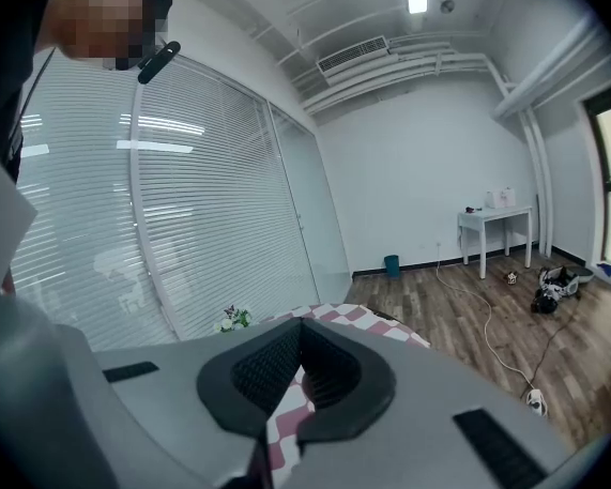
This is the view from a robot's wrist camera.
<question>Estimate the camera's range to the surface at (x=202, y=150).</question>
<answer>69.1 centimetres</answer>
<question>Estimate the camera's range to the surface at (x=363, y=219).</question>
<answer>233.3 centimetres</answer>
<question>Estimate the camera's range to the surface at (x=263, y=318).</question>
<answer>90.7 centimetres</answer>
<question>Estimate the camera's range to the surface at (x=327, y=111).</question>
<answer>215.6 centimetres</answer>
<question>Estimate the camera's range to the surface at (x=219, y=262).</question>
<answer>73.1 centimetres</answer>
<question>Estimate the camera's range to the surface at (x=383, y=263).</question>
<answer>237.0 centimetres</answer>
